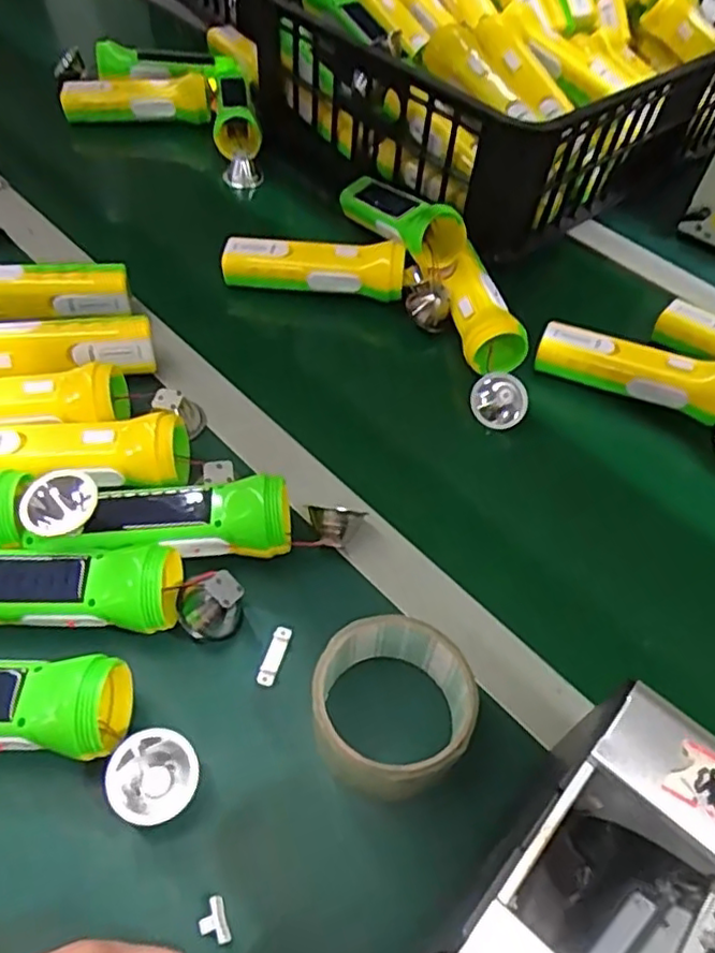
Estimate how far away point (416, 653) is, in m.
0.347
